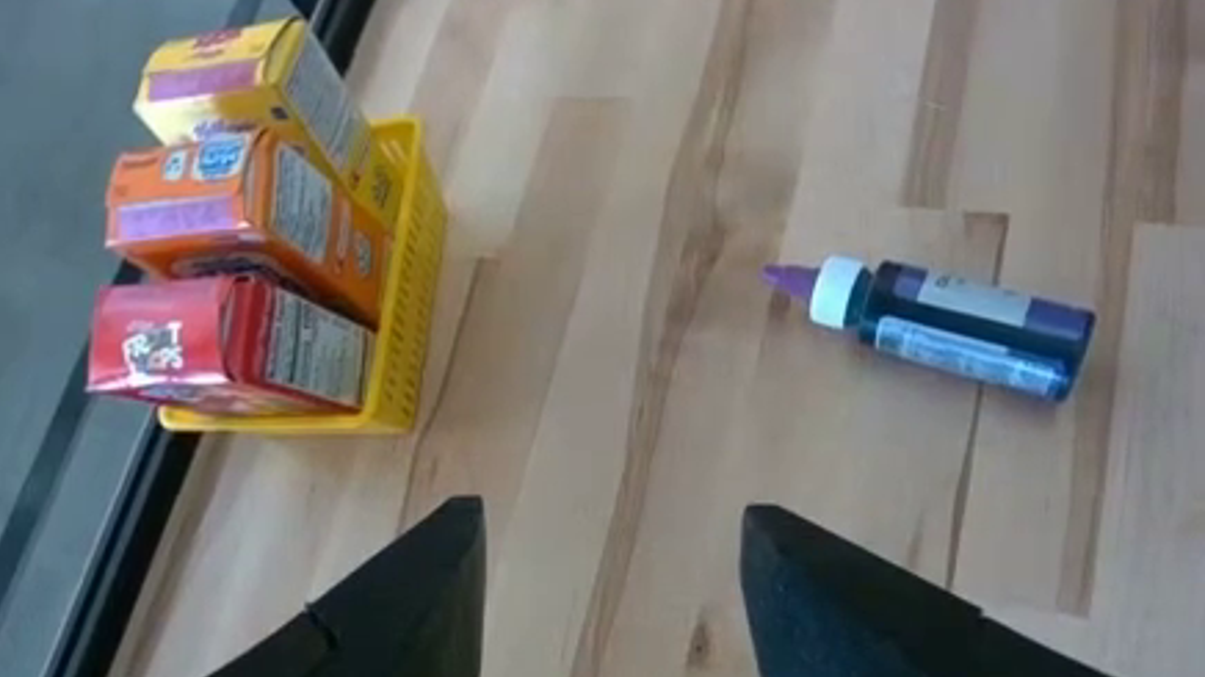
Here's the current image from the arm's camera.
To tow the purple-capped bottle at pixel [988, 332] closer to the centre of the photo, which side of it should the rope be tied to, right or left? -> left
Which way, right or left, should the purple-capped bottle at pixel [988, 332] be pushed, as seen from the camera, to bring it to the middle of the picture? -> left
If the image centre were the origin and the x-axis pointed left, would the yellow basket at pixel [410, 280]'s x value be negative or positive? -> positive
